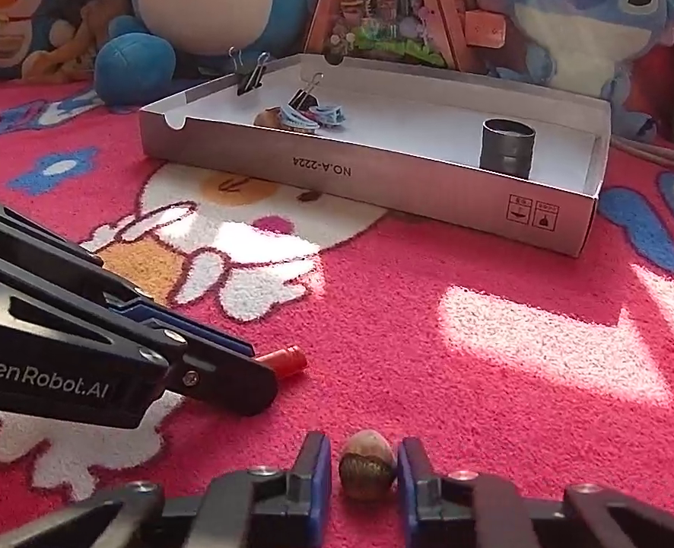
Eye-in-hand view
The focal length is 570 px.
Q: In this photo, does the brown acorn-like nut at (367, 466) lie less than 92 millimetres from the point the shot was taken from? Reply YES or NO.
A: NO
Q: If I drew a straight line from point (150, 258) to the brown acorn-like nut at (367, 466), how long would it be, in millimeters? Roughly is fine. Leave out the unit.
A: 165
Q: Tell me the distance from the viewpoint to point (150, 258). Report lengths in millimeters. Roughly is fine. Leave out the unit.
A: 271
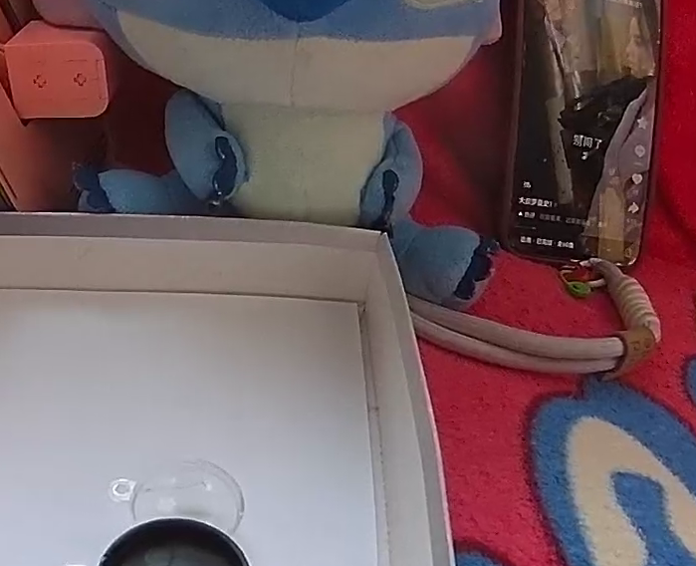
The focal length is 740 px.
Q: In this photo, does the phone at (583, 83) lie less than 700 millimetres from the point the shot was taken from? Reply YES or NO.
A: YES
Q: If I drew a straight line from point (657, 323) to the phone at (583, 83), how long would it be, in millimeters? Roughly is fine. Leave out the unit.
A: 113
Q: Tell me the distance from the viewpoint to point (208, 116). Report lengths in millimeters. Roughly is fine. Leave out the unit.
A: 263
